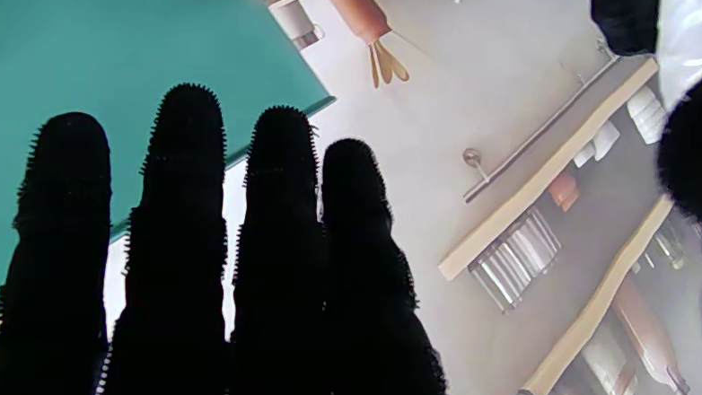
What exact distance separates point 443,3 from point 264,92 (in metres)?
0.664

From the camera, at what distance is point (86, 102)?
202 millimetres

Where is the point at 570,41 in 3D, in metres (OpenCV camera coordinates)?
(0.400, -0.291, 0.952)

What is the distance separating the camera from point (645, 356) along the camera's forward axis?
893 millimetres

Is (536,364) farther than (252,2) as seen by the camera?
Yes

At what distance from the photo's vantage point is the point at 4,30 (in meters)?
0.190

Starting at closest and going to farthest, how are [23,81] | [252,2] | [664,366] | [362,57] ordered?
1. [23,81]
2. [252,2]
3. [362,57]
4. [664,366]

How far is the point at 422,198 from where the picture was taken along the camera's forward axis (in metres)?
0.733

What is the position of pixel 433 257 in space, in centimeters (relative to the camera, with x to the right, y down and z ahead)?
(11.1, 8.1, 72.2)

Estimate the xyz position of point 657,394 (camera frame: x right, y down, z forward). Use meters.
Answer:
(0.483, 0.311, 0.893)

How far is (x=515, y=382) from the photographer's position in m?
0.750

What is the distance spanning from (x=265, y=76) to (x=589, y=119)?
2.728 feet

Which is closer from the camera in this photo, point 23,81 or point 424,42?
point 23,81

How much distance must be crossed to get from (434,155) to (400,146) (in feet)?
0.190

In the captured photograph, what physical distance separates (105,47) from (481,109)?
690 mm

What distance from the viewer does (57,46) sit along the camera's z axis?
0.201 m

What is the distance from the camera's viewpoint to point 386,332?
10.1cm

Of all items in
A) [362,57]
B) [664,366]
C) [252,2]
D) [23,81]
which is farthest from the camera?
[664,366]

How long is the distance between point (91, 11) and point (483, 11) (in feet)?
2.534

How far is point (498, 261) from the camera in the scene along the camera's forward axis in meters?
0.773

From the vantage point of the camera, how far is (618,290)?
0.889 m

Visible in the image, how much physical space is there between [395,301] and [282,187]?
3.3 centimetres

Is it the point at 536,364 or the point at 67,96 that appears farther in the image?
the point at 536,364
